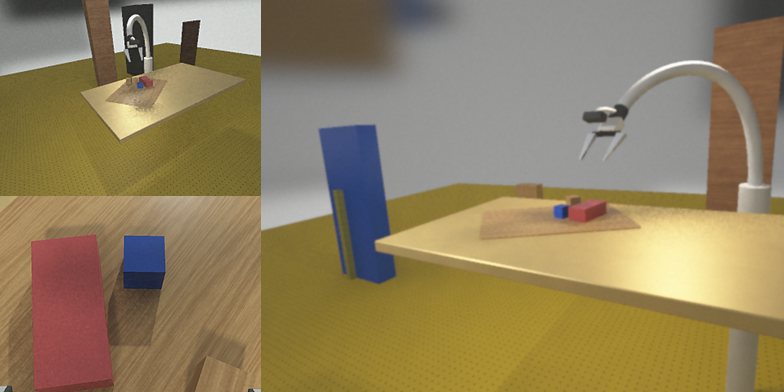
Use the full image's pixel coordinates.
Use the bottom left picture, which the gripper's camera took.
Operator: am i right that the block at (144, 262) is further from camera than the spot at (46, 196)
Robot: No
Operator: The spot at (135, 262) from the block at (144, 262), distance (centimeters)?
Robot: That's roughly 0.7 centimeters.
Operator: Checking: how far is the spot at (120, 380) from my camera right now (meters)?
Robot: Depth: 0.248 meters.
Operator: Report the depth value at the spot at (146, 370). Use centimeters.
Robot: It's 25.1 centimeters away.
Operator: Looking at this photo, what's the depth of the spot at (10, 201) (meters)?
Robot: It's about 0.315 meters away.
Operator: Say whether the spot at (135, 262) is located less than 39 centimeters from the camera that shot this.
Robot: Yes
